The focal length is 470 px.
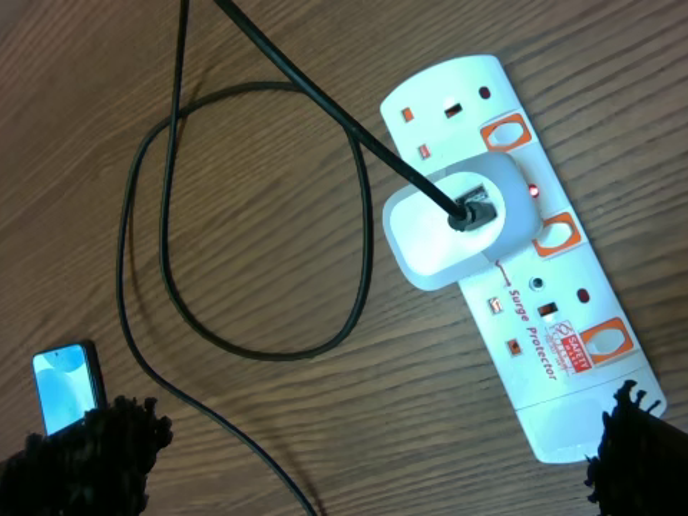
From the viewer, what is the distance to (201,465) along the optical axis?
356 millimetres

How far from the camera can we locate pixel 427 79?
236 millimetres

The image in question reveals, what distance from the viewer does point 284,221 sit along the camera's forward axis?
31.2cm

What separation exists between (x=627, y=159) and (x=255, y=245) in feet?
0.75

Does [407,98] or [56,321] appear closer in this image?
[407,98]

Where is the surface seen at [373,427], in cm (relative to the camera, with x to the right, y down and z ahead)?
(1.9, 10.6, 28.9)

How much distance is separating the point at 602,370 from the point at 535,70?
15.4cm

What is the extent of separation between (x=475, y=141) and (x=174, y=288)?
0.25 m

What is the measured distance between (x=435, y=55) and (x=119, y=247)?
0.900 ft

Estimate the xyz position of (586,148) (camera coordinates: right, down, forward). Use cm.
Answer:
(12.3, -5.6, 22.5)

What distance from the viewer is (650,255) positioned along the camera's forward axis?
21.4cm

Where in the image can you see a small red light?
[533, 189]

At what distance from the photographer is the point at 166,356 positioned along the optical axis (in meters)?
0.37

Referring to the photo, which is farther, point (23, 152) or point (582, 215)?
point (23, 152)

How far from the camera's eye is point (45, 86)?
0.42 meters

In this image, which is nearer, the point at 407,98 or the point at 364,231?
the point at 407,98

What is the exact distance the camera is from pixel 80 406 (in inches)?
15.88

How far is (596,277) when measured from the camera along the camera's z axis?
8.18 inches

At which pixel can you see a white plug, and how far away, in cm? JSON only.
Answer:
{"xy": [436, 230], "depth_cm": 20.5}
